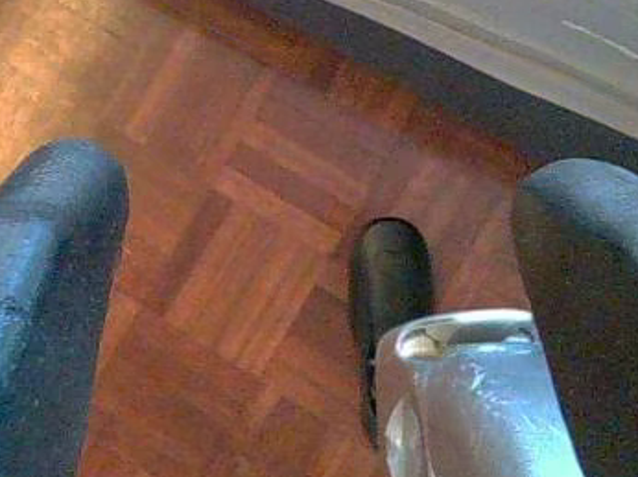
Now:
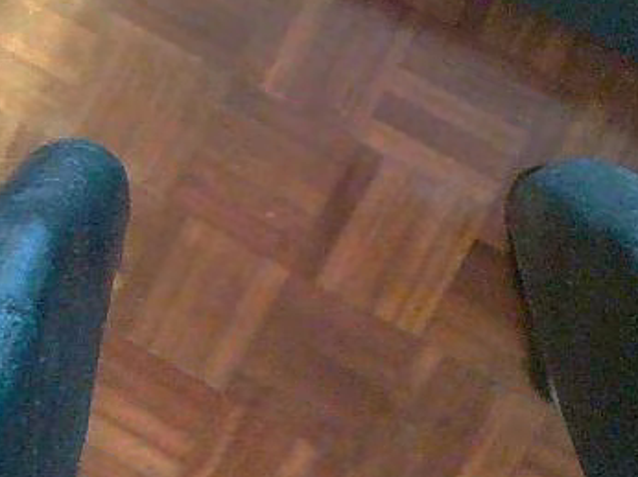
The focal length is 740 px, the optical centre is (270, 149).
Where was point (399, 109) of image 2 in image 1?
[250, 159]
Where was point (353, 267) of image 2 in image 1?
[200, 306]
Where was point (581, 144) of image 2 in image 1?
[418, 199]
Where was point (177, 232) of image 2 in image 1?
hidden
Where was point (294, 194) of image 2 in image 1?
[149, 233]
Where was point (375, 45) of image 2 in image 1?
[231, 98]
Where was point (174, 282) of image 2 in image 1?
hidden
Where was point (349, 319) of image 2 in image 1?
[194, 356]
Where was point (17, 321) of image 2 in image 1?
on the gripper
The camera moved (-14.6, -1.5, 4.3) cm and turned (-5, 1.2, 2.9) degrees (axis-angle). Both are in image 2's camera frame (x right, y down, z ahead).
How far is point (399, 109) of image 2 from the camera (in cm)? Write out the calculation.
In image 1: (250, 159)
Lens distortion: small
Without the rotation = (250, 159) rotated by (5, -1.2, -2.9) degrees = (233, 96)
Parallax in x = 233 - 399 = -166 px
Pixels from centre = 233 - 270 = -37 px
Depth = (focal length × move right - pixels from centre × move ahead) / parallax = (740 × (-14.6) - (-37) × 4.3) / (-166) = (-10804 - (-159.1)) / (-166) = -10644.9 / (-166) = 64.1 cm
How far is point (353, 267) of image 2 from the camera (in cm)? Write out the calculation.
In image 1: (200, 306)
Lens distortion: small
Without the rotation = (200, 306) rotated by (5, -1.2, -2.9) degrees = (192, 244)
Parallax in x = 192 - 353 = -161 px
Pixels from centre = 192 - 270 = -78 px
Depth = (focal length × move right - pixels from centre × move ahead) / parallax = (740 × (-14.6) - (-78) × 4.3) / (-161) = (-10804 - (-335.4)) / (-161) = -10468.6 / (-161) = 65.0 cm
